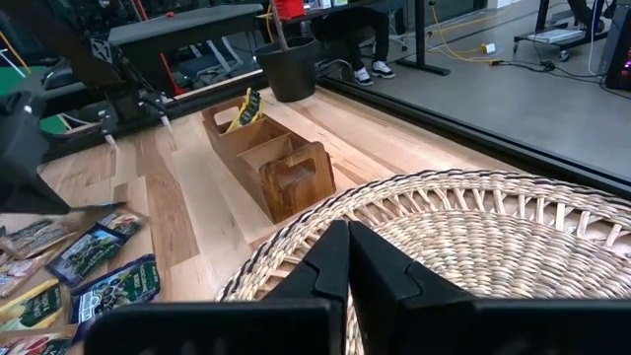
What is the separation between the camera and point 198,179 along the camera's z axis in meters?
0.433

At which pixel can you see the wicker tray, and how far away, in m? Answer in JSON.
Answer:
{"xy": [473, 237], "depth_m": 0.260}

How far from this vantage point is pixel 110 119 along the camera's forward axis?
25.68 inches

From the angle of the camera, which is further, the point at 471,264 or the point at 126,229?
the point at 126,229

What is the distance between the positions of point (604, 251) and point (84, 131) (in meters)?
0.814

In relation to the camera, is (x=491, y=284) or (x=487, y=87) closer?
(x=491, y=284)

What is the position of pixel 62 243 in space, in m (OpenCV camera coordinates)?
(-0.297, 0.075, 0.362)

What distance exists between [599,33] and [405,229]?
3.679 m

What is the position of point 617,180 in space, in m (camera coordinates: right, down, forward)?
(0.252, 0.003, 0.269)

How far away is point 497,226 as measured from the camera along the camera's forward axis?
0.867 ft

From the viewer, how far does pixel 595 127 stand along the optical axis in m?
1.825

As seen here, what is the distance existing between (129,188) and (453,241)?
42.5 centimetres

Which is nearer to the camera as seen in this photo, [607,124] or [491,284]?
[491,284]

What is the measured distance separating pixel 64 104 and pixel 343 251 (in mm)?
1073

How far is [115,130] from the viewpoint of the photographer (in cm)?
62.2

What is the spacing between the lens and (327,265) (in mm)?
71

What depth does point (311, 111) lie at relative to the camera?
566mm

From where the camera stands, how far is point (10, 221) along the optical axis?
0.427m
